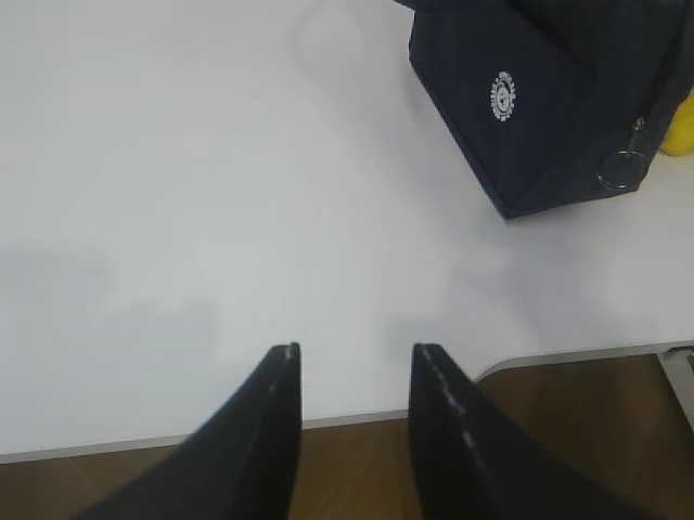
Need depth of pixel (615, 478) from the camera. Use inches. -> 39.6 in
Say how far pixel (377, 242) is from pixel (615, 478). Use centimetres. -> 90.2 cm
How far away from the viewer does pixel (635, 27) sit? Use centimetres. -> 27.4 cm
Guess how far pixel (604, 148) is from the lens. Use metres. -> 0.326 m
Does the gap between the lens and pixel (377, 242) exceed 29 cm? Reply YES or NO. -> YES
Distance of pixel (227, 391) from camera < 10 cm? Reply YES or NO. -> NO
